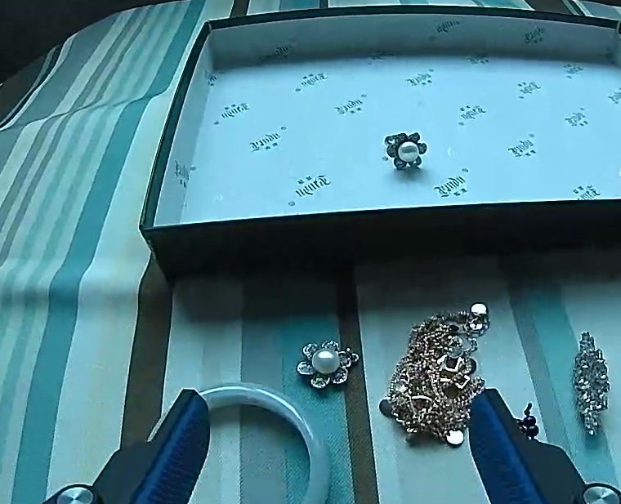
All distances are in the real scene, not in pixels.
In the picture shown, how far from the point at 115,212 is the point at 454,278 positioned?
18.3 centimetres

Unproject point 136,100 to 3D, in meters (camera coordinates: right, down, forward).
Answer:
(-0.131, -0.114, 0.349)

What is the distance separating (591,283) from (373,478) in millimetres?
137

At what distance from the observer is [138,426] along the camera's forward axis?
184 millimetres

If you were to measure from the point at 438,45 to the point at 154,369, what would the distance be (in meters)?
0.30

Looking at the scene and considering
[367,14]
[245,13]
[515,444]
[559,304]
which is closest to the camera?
[515,444]

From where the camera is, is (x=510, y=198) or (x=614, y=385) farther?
(x=510, y=198)

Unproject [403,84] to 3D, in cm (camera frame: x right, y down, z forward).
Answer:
(6.2, -11.4, 32.3)

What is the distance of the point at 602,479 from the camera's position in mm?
152

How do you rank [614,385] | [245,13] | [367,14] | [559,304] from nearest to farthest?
1. [614,385]
2. [559,304]
3. [367,14]
4. [245,13]

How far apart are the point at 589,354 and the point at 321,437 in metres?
0.11

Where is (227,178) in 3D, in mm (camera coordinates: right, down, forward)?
(-46, -41, 272)

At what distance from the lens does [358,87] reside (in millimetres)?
323

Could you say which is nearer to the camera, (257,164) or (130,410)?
(130,410)

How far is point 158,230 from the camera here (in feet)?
0.67

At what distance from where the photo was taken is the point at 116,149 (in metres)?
0.30

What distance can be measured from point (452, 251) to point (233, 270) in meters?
0.10

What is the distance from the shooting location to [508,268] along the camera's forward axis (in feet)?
0.72

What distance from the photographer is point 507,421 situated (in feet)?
0.31

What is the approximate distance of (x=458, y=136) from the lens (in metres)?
0.28

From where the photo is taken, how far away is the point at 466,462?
0.542 ft

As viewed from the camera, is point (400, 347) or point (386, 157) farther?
point (386, 157)

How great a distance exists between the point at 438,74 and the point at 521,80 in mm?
62
